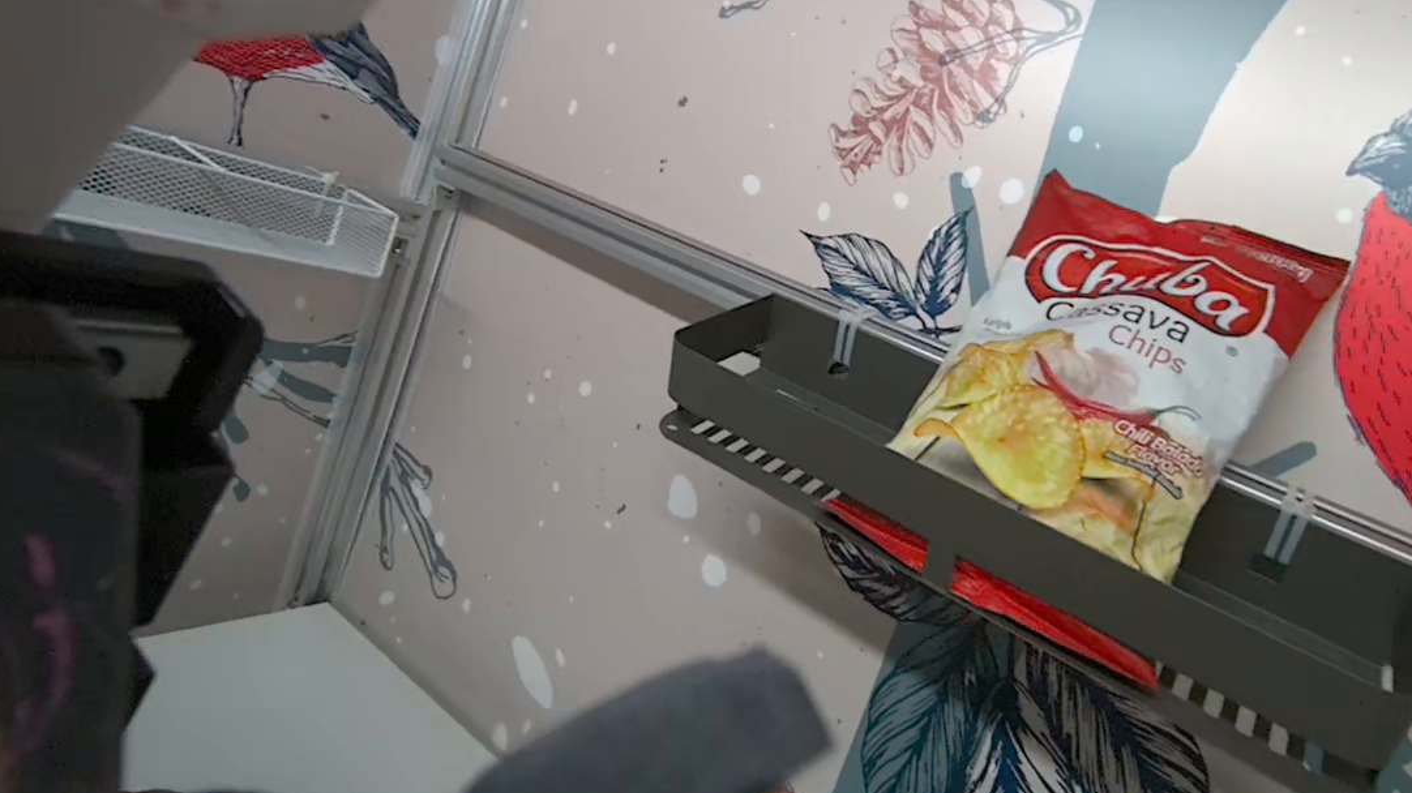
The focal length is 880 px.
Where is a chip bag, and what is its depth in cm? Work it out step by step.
Pixel: (1134, 330)
Edges: (993, 283), (1246, 427)
Apparent span = √((1246 − 993)² + (427 − 283)²) = 291 px
Physical span ≈ 15.9 cm
Distance = focal length × physical span / apparent span = 880 × 15.9 / 291 = 48.1 cm
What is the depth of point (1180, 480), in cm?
43.5
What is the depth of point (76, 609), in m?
0.076
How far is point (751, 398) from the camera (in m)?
0.503
